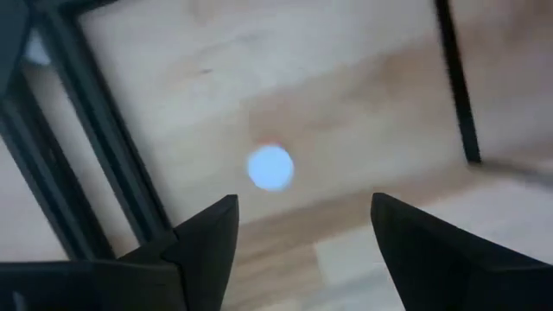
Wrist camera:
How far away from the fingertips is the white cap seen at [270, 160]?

56 millimeters

